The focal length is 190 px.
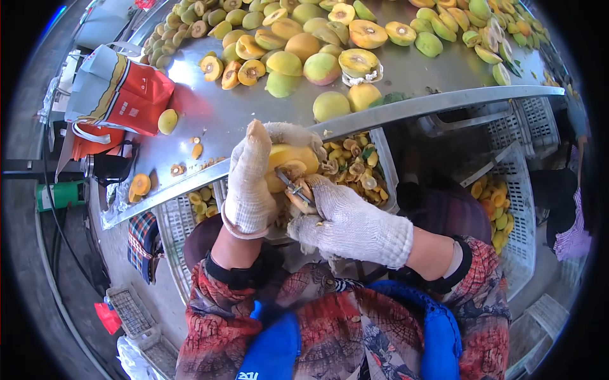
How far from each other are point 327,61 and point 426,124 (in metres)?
0.343

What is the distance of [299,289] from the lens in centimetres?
34.2

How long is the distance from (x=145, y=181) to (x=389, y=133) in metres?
0.748

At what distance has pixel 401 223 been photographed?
0.166m

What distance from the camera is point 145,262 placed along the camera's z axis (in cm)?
64.8

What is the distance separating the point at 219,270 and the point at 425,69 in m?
0.467

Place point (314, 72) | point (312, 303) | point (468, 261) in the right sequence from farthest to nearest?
1. point (314, 72)
2. point (312, 303)
3. point (468, 261)

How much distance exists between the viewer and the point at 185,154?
39.2 centimetres

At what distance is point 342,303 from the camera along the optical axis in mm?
229

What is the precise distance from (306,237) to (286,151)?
3.39 inches

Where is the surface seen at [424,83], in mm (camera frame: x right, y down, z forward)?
(225, -191, 260)

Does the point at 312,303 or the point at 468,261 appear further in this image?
the point at 312,303

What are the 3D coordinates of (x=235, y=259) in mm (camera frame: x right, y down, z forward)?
(-75, 83, 207)

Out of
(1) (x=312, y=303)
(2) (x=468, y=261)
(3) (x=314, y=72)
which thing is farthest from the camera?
(3) (x=314, y=72)

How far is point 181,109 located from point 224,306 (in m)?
0.471

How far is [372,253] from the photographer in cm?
16.0

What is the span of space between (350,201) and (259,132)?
102 mm

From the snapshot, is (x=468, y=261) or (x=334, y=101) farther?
(x=334, y=101)

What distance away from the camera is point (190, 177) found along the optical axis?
0.319 meters

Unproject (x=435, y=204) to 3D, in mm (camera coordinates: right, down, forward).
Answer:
(257, 30, 303)

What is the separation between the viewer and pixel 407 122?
1.812ft

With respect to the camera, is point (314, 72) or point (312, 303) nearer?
point (312, 303)

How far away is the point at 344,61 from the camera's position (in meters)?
0.264
